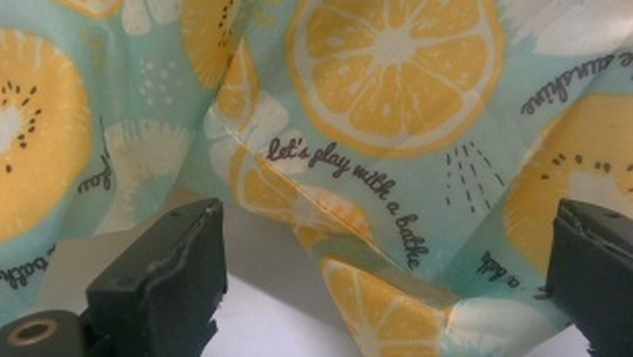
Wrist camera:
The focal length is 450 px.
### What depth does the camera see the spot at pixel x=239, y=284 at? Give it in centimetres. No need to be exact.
16 centimetres

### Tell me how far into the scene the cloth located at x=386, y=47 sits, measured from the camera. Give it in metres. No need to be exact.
0.13 metres

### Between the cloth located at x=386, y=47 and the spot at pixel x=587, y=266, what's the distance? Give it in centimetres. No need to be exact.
8 centimetres

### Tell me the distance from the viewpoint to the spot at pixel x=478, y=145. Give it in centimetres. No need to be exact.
12 centimetres

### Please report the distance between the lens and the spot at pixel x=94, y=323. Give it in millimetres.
65 millimetres

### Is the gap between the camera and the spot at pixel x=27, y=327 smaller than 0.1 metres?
yes

